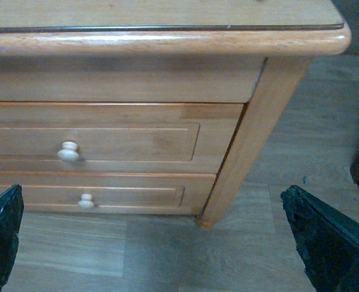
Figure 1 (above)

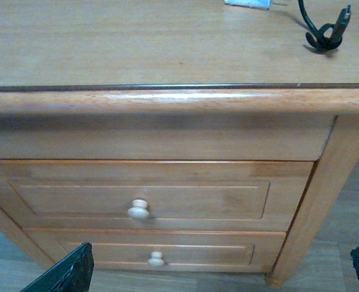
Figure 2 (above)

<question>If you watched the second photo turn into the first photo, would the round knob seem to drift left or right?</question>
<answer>left</answer>
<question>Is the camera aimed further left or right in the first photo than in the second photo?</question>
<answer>right</answer>
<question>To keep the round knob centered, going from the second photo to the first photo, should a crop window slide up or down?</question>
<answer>up</answer>
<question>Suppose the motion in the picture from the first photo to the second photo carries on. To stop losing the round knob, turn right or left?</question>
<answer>right</answer>
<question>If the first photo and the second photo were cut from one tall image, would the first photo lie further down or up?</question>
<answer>down</answer>
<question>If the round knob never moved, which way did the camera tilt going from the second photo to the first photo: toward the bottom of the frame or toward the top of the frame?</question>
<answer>toward the bottom of the frame</answer>
